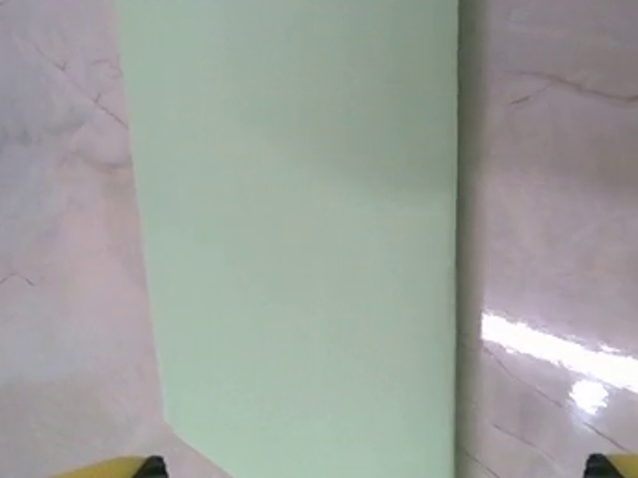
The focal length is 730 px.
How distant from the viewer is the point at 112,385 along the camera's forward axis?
22.3 cm

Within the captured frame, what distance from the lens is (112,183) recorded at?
7.64 inches

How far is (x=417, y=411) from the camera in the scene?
15.0cm

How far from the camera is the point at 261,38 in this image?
0.148 m

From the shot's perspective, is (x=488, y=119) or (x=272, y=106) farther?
(x=272, y=106)

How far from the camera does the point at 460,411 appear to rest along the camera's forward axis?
143mm

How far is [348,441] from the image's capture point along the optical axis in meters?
0.166

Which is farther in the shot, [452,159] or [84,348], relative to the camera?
[84,348]

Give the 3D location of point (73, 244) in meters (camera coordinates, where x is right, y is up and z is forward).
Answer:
(-0.070, -0.001, 0.214)

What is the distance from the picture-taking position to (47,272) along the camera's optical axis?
0.747ft

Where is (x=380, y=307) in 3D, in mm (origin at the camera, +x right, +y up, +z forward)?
(13, -14, 149)

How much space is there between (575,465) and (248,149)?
0.091 m

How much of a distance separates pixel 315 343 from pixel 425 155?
0.177ft

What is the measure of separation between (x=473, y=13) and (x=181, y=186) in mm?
86

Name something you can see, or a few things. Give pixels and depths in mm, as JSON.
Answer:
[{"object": "paper", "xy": [289, 140], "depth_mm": 151}]

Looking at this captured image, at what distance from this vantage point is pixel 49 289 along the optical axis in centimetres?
23.0

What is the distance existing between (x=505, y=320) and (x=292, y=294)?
0.051 m

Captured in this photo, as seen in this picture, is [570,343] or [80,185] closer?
[570,343]
